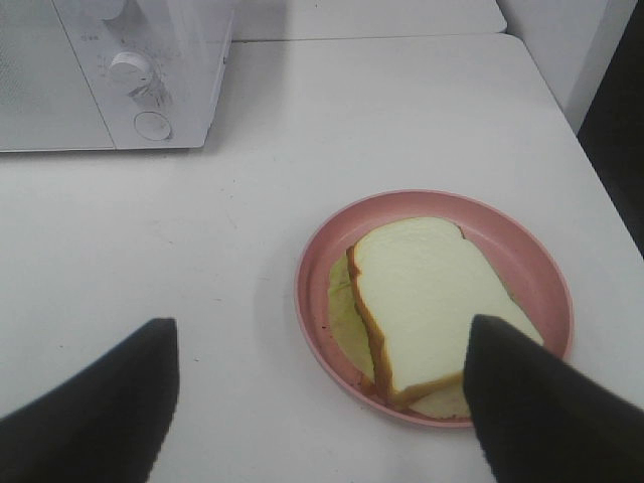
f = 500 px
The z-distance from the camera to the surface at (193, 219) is 48.4 centimeters.
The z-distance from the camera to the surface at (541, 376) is 8.8 centimeters.
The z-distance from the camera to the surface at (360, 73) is 64.5 centimeters.
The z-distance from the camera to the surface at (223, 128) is 57.7 centimeters.
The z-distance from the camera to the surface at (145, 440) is 9.9 centimeters.
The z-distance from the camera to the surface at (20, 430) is 7.2 centimeters.
